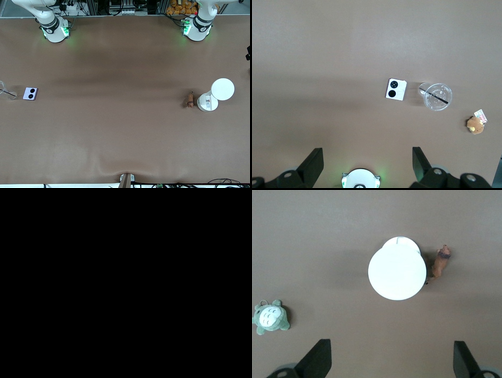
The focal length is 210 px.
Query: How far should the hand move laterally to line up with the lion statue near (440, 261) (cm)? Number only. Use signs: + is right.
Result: +10.5
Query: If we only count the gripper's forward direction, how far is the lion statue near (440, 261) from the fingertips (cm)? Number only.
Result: 41.6
